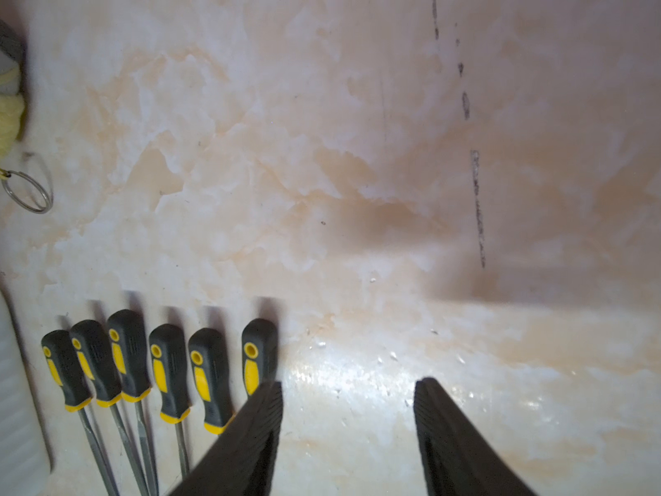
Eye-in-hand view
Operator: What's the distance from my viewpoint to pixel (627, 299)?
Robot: 94 millimetres
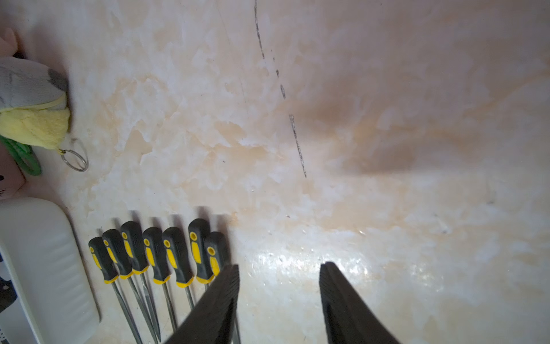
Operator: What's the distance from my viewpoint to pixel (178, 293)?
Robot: 229 millimetres
